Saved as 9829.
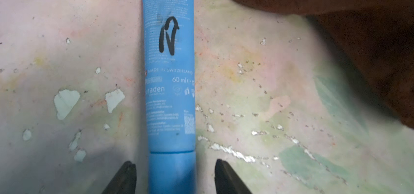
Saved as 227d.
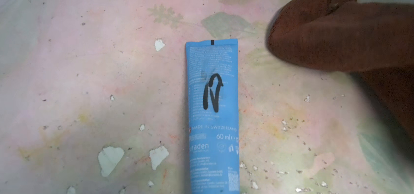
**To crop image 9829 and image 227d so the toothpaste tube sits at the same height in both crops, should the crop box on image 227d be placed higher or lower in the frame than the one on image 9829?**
lower

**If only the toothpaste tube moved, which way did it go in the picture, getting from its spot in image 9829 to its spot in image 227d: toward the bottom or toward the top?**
toward the bottom

